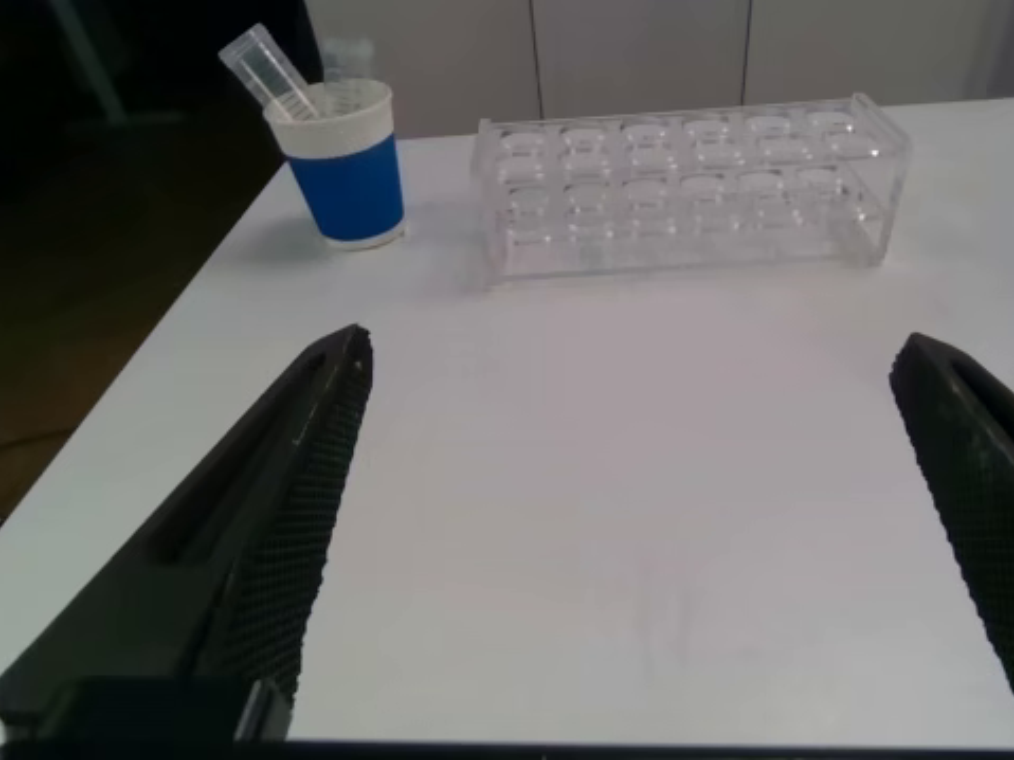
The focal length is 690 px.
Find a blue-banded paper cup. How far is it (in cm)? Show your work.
Position in the image: (337, 149)
Edges: (331, 116), (367, 247)
Apparent span = √((367 - 331)² + (247 - 116)²) = 136 px
Real span ≈ 8.8 cm
Depth = focal length · real span / apparent span = 690 · 8.8 / 136 = 44.6 cm
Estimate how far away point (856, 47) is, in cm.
114.2
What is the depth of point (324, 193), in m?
0.430
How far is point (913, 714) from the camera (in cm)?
21.2
